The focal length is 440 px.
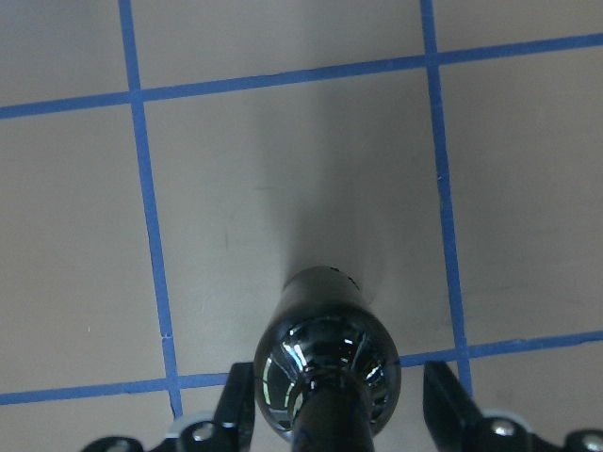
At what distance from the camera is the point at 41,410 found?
1.214ft

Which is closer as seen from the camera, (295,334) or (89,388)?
(295,334)

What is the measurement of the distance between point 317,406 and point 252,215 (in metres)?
0.22

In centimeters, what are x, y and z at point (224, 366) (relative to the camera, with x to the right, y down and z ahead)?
(-6.8, 11.9, 36.6)

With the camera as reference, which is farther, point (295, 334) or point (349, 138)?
point (349, 138)

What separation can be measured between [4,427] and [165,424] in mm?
140

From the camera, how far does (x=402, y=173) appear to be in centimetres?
35.5

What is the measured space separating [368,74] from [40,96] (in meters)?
0.27

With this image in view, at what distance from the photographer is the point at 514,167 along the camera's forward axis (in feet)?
1.16

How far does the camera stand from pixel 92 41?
35.2 centimetres

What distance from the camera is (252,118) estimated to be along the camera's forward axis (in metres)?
0.35

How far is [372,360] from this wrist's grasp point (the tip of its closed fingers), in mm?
44

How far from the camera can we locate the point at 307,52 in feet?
1.15

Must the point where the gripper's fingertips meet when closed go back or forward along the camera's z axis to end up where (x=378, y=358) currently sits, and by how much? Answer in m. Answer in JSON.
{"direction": "forward", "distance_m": 0.041}

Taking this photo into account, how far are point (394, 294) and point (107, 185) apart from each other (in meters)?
0.25

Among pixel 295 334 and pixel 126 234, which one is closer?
pixel 295 334

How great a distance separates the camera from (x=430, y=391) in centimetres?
14.4

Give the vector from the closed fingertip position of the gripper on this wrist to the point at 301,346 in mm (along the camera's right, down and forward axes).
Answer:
(-14, -3, 38)

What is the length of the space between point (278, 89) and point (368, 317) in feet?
0.71

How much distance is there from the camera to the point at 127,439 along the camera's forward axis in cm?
10.5

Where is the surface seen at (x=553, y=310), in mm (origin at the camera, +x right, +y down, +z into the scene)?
(205, 70, 359)

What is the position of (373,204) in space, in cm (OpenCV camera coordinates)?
(5.5, -1.7, 35.6)

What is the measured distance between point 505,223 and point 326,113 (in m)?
0.17

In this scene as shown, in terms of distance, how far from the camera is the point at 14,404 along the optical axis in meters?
0.37

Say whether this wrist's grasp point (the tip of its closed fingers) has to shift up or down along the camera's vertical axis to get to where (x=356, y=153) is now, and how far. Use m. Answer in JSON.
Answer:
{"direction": "up", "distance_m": 0.117}
